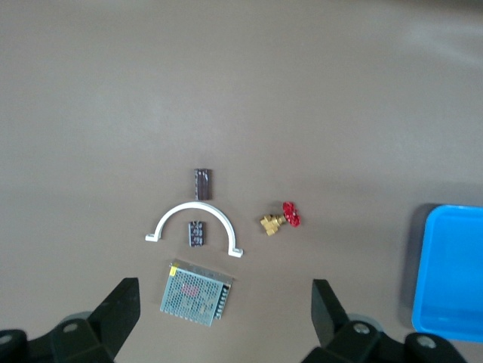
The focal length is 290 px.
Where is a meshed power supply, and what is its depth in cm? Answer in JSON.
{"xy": [197, 290], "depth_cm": 58.6}
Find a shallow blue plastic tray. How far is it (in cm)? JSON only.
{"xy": [448, 299], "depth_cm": 58.8}
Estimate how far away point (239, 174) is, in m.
0.591
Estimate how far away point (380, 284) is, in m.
0.597
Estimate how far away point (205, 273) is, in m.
0.595
